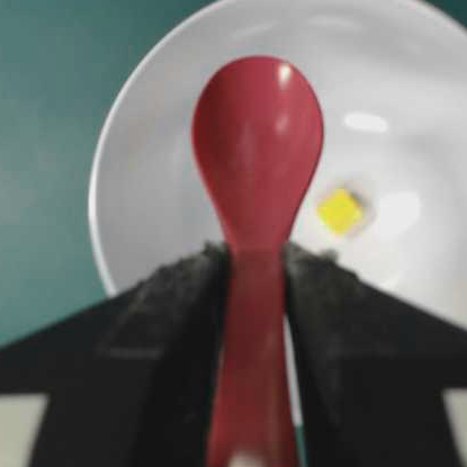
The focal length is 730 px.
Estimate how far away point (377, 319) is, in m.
0.106
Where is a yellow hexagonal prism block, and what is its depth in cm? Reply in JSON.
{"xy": [340, 209], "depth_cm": 29.4}
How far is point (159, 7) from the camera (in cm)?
33.8
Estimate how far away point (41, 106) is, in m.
0.346
